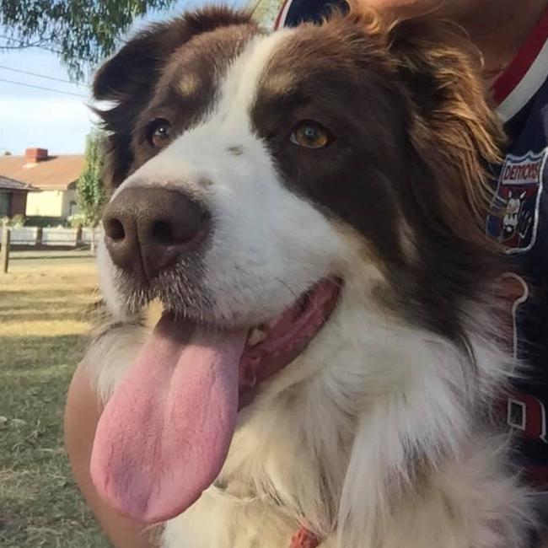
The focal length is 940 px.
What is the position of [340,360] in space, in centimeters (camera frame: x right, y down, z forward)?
(18, 24, 257)

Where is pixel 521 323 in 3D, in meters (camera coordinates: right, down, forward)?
(0.72, 0.14, 2.75)

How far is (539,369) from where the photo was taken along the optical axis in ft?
8.86

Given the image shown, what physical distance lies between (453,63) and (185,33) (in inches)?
39.7

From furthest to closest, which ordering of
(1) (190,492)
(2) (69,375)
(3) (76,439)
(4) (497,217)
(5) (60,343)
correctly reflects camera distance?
1. (5) (60,343)
2. (2) (69,375)
3. (3) (76,439)
4. (4) (497,217)
5. (1) (190,492)

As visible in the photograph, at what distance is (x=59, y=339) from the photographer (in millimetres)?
10211

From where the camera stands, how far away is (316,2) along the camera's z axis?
11.0 ft

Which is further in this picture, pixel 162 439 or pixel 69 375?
pixel 69 375

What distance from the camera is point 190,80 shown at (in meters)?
2.81

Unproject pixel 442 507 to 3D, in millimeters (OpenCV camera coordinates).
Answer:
(445, 617, 2484)

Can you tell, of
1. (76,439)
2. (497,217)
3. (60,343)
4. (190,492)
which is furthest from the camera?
(60,343)

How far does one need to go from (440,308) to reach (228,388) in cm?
69

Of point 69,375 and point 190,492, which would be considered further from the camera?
point 69,375

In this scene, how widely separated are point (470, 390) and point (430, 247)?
16.4 inches

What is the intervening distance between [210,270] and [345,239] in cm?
46

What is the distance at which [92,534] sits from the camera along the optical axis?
450cm

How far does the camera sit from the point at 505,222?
276 cm

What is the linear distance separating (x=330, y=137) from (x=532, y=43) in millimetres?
727

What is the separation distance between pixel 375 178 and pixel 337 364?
1.73 ft

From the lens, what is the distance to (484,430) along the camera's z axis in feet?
8.69

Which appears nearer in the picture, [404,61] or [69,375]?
[404,61]

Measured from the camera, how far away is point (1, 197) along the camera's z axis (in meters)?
53.2

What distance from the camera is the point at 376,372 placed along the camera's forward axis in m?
2.60
